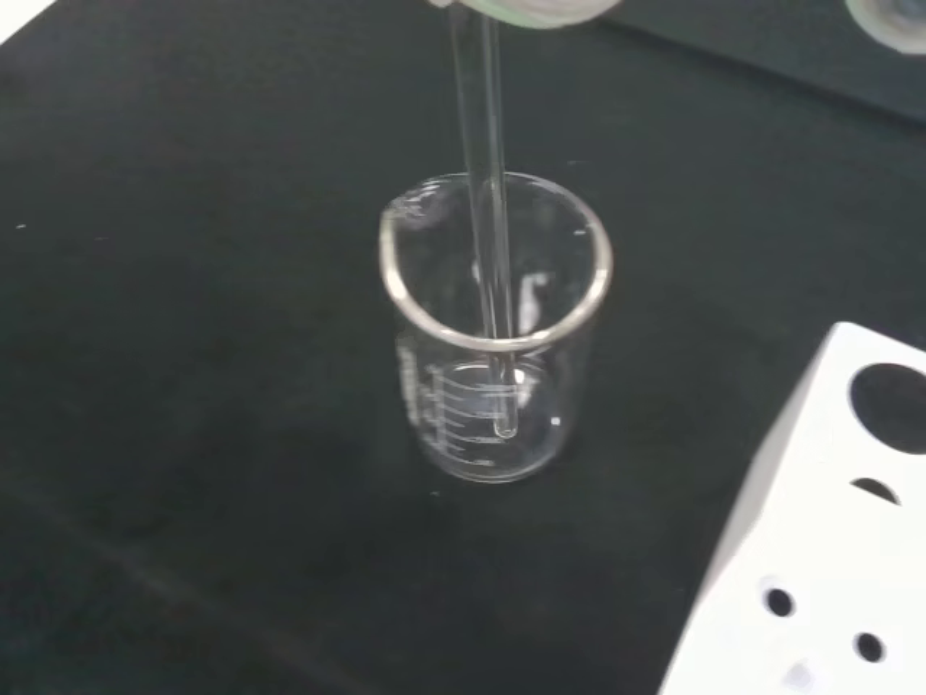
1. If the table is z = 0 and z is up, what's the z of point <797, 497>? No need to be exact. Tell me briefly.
Its height is 86 millimeters.
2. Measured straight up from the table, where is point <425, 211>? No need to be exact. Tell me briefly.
Its height is 87 millimeters.
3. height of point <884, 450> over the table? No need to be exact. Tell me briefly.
Its height is 89 millimeters.
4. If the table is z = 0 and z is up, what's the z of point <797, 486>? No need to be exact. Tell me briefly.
It's 86 millimeters up.
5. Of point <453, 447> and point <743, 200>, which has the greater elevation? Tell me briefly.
Point <453, 447> is higher.
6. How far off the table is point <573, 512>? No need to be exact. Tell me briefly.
Its height is 0 millimeters.
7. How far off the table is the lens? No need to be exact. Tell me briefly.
It's 301 millimeters up.
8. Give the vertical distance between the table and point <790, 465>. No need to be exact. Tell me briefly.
Its height is 85 millimeters.
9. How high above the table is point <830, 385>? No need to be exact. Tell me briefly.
It's 86 millimeters up.
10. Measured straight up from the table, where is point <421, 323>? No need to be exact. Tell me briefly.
Its height is 95 millimeters.
